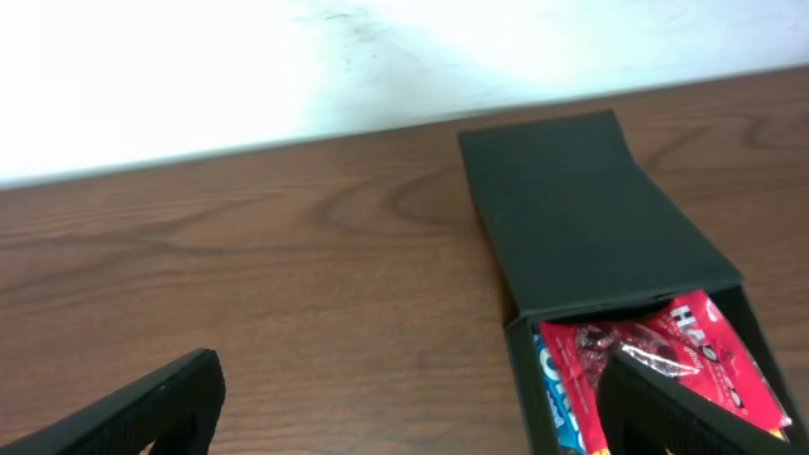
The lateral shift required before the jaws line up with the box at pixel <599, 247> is 7.3 in right.
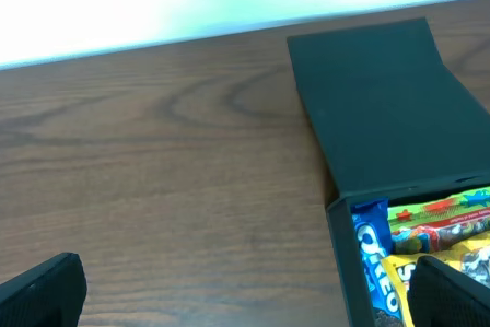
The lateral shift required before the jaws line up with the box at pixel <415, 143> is 7.2 in right.
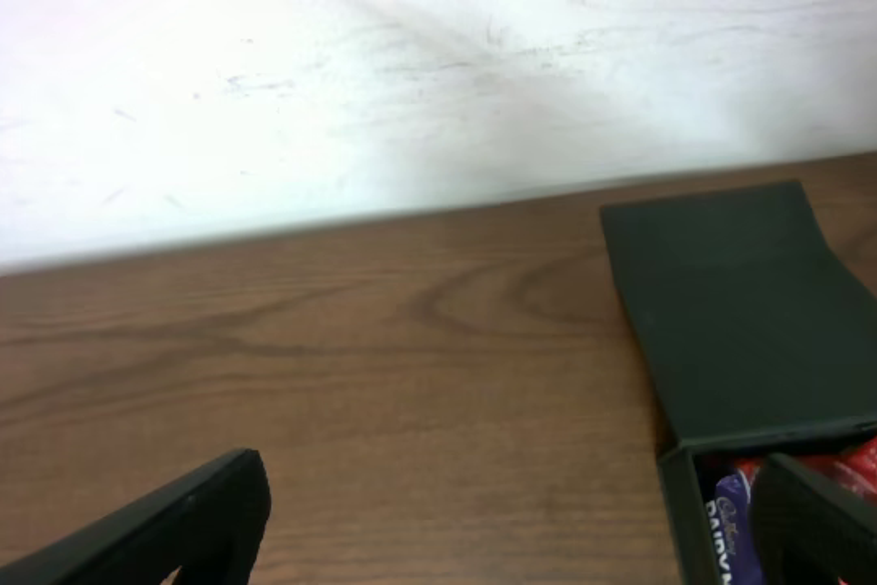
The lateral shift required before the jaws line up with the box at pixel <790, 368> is 8.2 in right.
